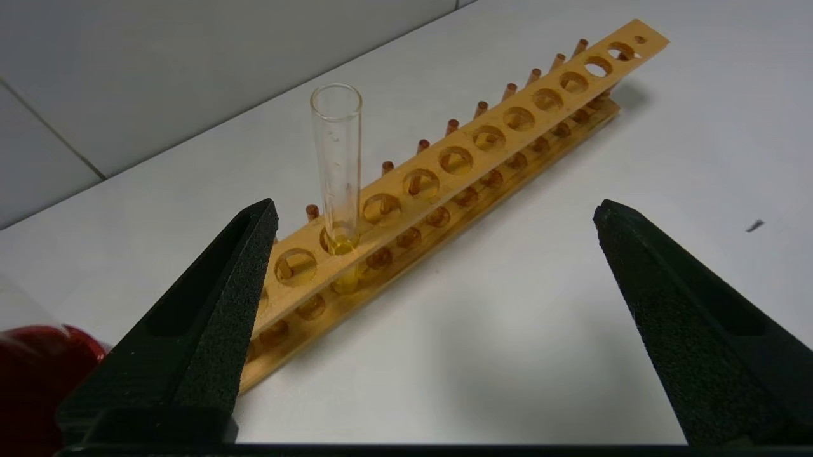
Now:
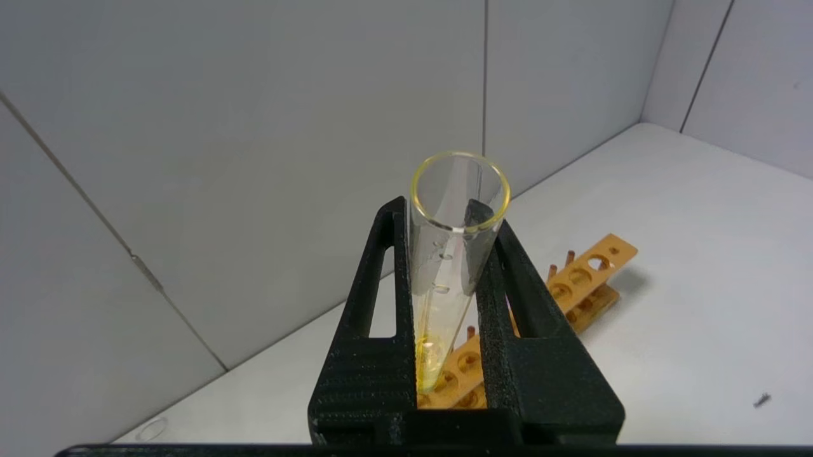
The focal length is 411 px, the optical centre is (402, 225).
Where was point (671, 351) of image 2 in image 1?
[668, 175]
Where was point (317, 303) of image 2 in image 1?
[229, 93]
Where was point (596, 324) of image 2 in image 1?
[589, 140]
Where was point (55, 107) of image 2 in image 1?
out of view
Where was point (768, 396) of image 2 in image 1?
[762, 222]
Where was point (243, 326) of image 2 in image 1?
[112, 111]
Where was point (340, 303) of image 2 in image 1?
[263, 100]
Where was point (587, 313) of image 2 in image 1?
[583, 126]
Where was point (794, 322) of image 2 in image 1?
[795, 150]
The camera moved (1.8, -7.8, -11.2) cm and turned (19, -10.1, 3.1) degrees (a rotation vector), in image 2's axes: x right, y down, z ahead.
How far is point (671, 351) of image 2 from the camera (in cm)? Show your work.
Match in image 1: (668, 175)
Lens distortion: small
Corrected for the turn = (668, 175) rotated by (-19, 10.1, -3.1) degrees = (789, 297)
Disparity in x = 789 - 671 = 118 px
Pixels from centre = 789 - 402 = 387 px
Depth = (focal length * move right - pixels from centre * move ahead) / disparity = (411 * 1.8 - 387 * (-11.2)) / 118 = (739.8 - (-4334.4)) / 118 = 5074.2 / 118 = 43.0 cm
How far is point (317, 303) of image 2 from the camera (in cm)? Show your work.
Match in image 1: (229, 93)
Lens distortion: small
Corrected for the turn = (229, 93) rotated by (-19, 10.1, -3.1) degrees = (312, 244)
Disparity in y = 244 - 303 = -59 px
Pixels from centre = 244 - 225 = 19 px
Depth = (focal length * move down - pixels from centre * move ahead) / disparity = (411 * (-7.8) - 19 * (-11.2)) / (-59) = (-3205.8 - (-212.8)) / (-59) = -2993 / (-59) = 50.7 cm
